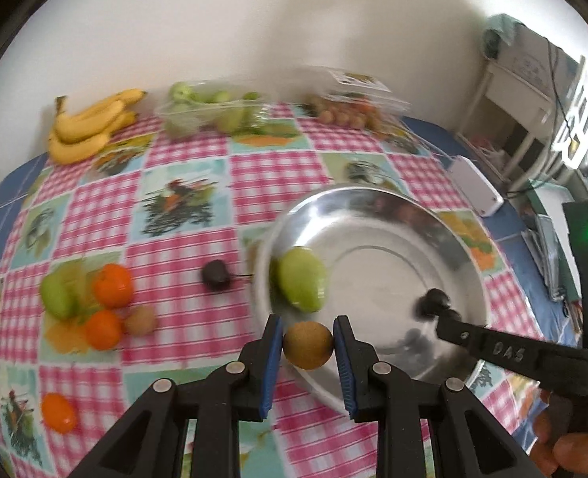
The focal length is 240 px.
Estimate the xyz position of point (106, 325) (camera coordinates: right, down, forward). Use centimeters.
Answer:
(-14.5, 6.2, 13.7)

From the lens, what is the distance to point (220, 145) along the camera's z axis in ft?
1.055

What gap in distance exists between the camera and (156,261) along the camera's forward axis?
207mm

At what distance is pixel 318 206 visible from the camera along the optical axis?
240mm

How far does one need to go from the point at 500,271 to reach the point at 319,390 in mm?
313

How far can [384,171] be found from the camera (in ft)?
1.101

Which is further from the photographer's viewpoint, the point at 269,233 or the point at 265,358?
the point at 269,233

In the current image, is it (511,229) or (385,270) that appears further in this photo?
(511,229)

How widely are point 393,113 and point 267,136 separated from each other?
23.7cm

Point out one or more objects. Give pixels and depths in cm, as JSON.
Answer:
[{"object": "kiwi", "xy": [308, 345], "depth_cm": 10.7}]

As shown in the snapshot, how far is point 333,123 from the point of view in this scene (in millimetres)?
408

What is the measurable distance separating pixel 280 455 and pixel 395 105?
1.627ft

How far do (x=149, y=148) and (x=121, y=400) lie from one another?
13.18 inches

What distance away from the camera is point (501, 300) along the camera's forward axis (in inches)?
8.85

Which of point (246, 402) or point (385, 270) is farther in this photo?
point (385, 270)

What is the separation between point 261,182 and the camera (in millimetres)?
285

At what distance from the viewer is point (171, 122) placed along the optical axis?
28.9cm

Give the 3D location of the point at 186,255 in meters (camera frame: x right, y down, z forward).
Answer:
(-0.102, 0.014, 0.215)
